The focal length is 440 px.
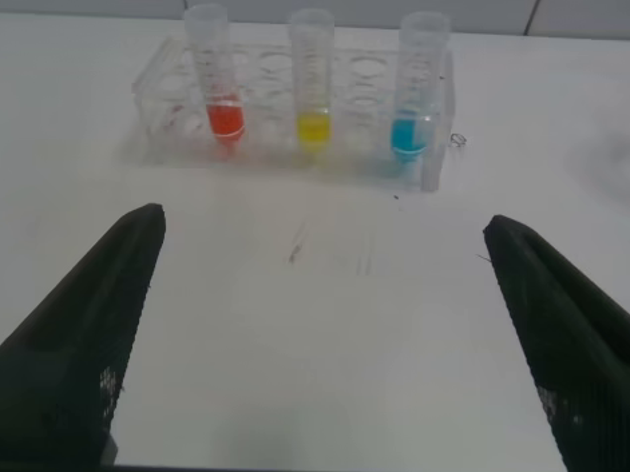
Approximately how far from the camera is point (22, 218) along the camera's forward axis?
352mm

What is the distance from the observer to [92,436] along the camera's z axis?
0.076 m

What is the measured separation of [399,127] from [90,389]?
0.948 ft

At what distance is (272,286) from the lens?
300 millimetres

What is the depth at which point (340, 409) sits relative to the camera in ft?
0.809

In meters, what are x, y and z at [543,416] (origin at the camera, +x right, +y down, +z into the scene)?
(0.126, 0.100, 0.244)

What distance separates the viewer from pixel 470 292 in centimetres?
29.4

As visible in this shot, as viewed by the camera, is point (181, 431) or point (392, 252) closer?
point (181, 431)

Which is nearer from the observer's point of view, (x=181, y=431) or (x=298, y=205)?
(x=181, y=431)

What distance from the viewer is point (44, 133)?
1.389 ft

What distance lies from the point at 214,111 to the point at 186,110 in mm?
68

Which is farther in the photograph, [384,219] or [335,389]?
[384,219]

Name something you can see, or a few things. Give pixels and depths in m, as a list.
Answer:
- yellow tube (312, 95): 0.321 m
- blue tube (415, 100): 0.306 m

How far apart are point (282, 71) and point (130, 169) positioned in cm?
16.3

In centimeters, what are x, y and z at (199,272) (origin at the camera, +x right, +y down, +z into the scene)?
(-8.4, 2.6, 31.2)

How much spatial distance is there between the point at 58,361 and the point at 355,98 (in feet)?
1.018

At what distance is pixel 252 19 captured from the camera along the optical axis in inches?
20.74

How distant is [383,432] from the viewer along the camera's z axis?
9.41 inches
